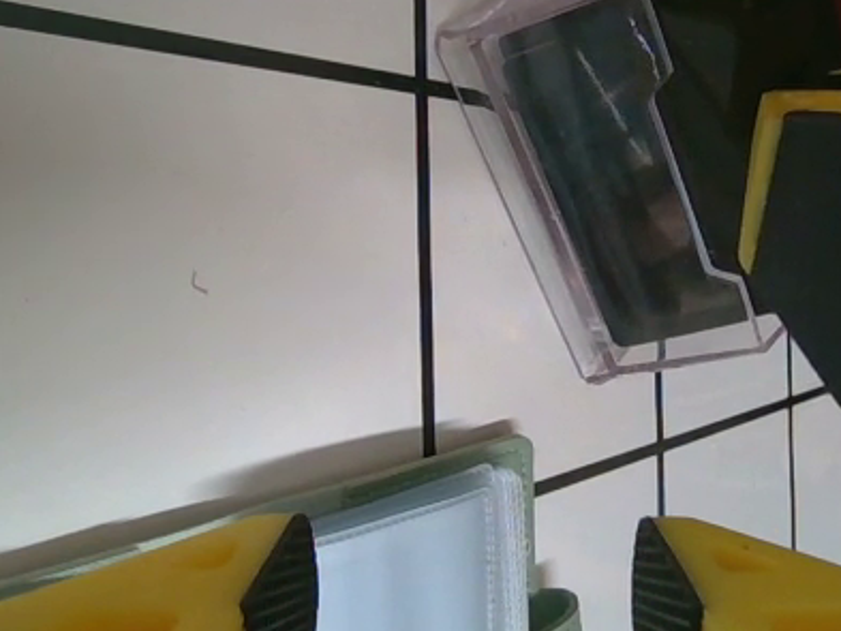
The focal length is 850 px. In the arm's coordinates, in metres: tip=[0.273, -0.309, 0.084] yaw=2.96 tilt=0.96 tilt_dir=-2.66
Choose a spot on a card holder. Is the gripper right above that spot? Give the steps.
Card holder: pixel (405, 576)
Where the gripper would land: (144, 465)
Gap right in the picture ≈ 0.059 m
Gap up in the picture ≈ -0.032 m
Picture right, in the arm's axes = (cos(yaw), sin(yaw)) = (cos(2.96), sin(2.96)) = (-0.984, 0.181)
Picture up, in the arm's axes = (-sin(yaw), cos(yaw)) = (-0.181, -0.984)
Move = gap right × picture right + gap up × picture up = 0.059 × (-0.984, 0.181) + (-0.032) × (-0.181, -0.984) = (-0.052, 0.042) m
Target = tip + move = (0.273, -0.309) + (-0.052, 0.042) = (0.221, -0.267) m
Distance to move = √((-0.052)² + 0.042²) = 0.067 m
Lined up (within 0.02 m)? 0.067 ≥ 0.02, so no
